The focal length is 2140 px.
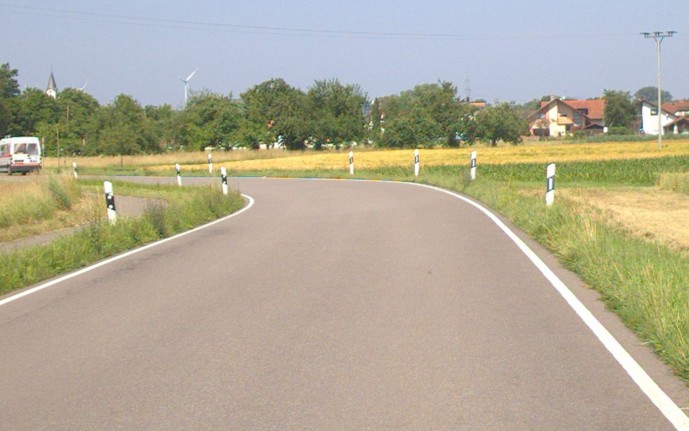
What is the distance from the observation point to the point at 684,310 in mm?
15498

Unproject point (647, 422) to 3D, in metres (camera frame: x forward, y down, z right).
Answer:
(11.31, 1.09, 1.60)

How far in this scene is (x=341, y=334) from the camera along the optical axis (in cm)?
1646

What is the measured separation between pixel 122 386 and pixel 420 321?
15.1 feet

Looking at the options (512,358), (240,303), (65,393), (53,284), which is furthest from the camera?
(53,284)

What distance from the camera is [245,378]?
13.5 metres

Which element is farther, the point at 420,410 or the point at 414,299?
the point at 414,299

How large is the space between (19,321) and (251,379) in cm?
608

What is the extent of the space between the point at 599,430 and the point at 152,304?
31.7 feet

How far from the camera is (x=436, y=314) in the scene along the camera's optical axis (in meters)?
18.2

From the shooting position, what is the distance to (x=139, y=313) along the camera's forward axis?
19.3 metres

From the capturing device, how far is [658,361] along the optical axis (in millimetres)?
14354

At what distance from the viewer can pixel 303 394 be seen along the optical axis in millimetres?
12617

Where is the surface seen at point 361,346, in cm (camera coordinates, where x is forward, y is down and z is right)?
(1543, 94, 12)

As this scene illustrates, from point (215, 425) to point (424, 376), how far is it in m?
2.56

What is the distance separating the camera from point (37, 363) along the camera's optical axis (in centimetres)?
1527

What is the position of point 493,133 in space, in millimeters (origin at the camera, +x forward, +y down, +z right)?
(59975, -2278, 4172)

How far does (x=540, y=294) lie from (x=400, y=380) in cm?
687

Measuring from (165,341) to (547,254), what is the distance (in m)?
11.0

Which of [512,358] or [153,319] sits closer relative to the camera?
[512,358]

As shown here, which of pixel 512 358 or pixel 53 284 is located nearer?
pixel 512 358

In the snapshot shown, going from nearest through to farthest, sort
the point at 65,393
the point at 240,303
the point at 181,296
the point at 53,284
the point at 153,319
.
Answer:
the point at 65,393
the point at 153,319
the point at 240,303
the point at 181,296
the point at 53,284

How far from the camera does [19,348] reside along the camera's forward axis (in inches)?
652
